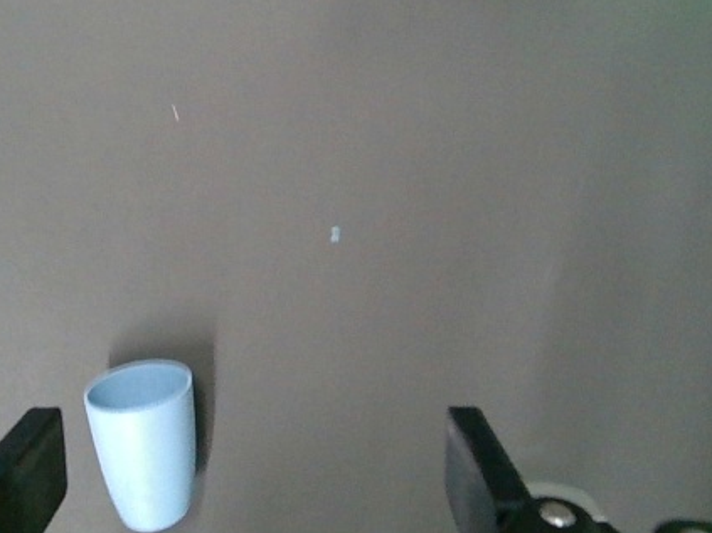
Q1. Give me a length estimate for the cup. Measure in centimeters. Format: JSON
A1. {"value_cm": 13.4}

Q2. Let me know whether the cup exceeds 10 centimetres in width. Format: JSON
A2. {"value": false}

